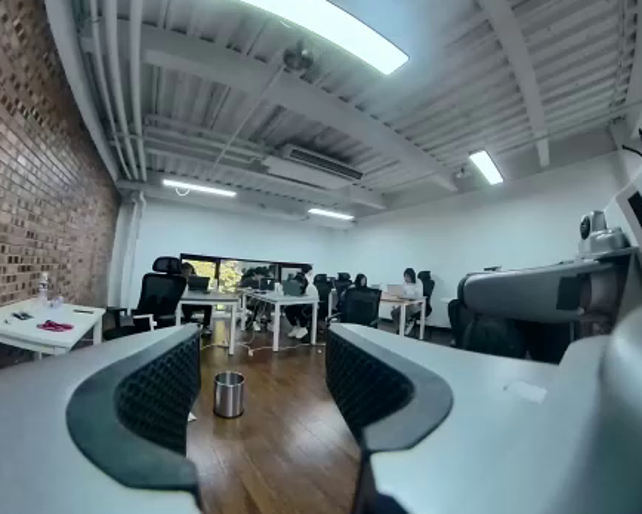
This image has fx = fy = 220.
distance camera to the trash can located at 228,394: 1.47 m
nearer of the point at 264,123 and the point at 277,151: the point at 264,123
range delta the point at 88,219 minus the point at 301,57: 0.72 m
estimated 3D distance, the point at 277,151 to the trash can located at 228,394: 2.82 m
the point at 161,82 observed depth: 1.41 m
the point at 221,421 camera distance: 1.40 m
sensor-to-point at 296,382 distance: 2.23 m
3D dist the point at 88,219 to the point at 264,123: 2.54 m
